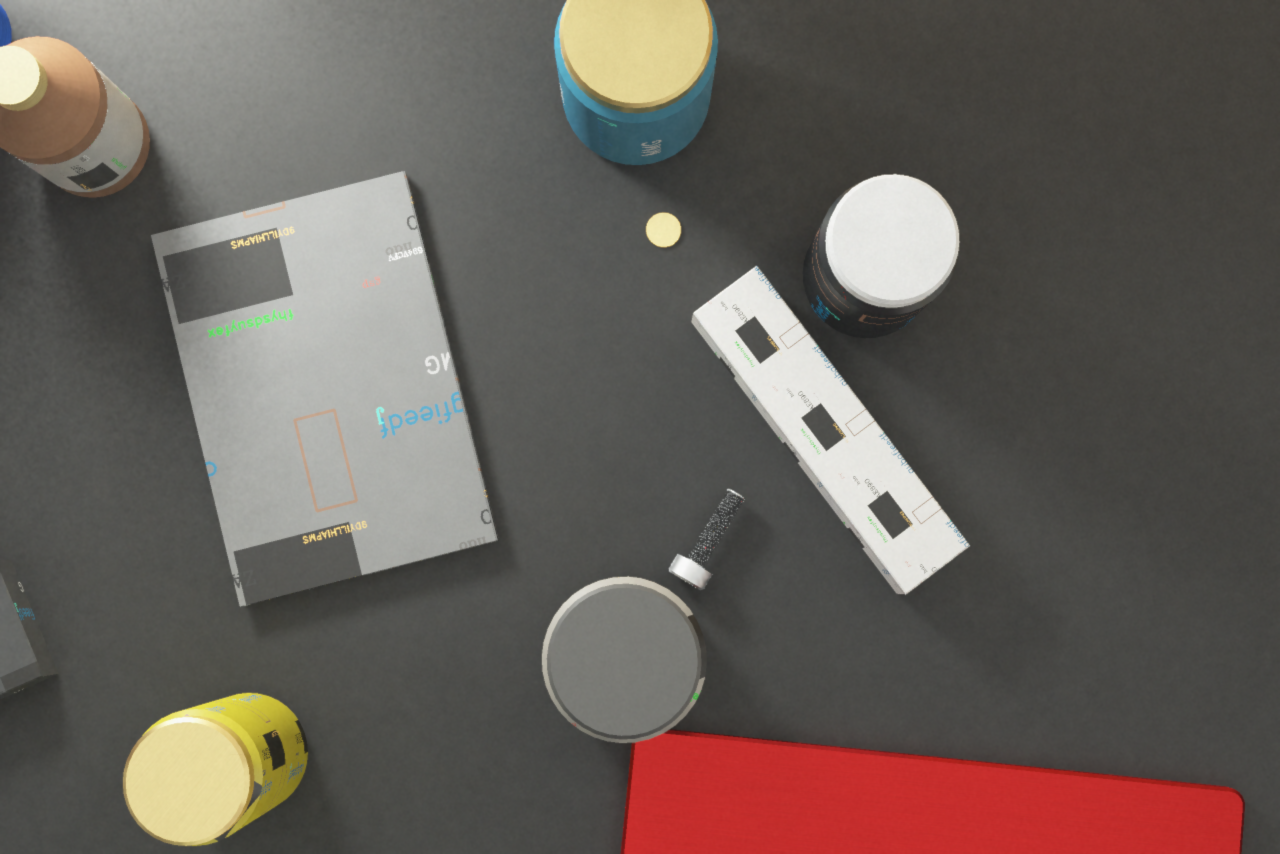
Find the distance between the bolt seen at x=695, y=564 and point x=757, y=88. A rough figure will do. Just about 28 centimeters.
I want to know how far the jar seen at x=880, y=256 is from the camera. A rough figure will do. The depth is 94 centimeters.
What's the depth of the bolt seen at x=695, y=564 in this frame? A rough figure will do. Somewhere near 102 centimeters.
